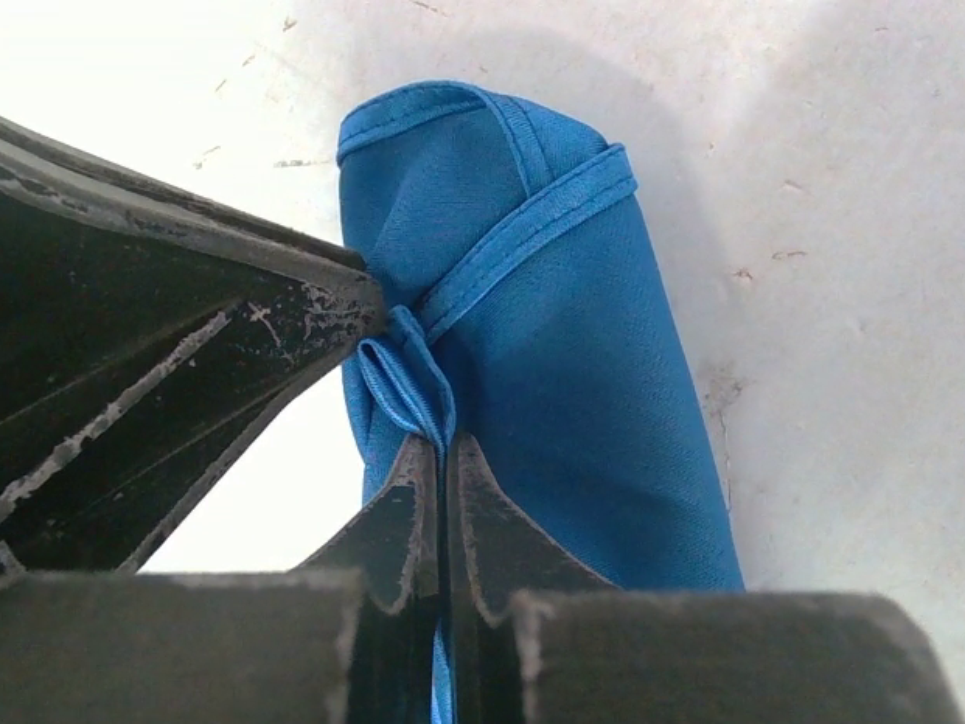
How big is the sideways gap from the hand to the cloth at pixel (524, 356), and which way in inches? Leave out the unit. Count left as positive. -0.6
How far is the cloth in front of your fingers, counting only the direction they point in inches? Leave out the unit. 0.2
